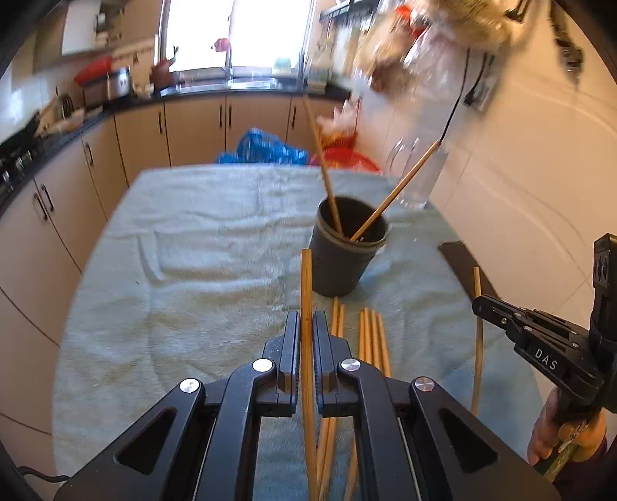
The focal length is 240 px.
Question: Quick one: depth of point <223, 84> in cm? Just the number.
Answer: 116.5

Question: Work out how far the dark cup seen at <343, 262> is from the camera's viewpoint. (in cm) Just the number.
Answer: 24.9

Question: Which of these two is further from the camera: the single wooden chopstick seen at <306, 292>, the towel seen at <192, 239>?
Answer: towel

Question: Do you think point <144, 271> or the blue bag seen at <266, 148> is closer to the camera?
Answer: point <144, 271>

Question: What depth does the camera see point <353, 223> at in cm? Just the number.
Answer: 28.6

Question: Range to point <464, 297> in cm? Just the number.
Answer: 33.4

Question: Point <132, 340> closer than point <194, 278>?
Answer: Yes

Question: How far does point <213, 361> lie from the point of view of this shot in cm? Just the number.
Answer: 21.4

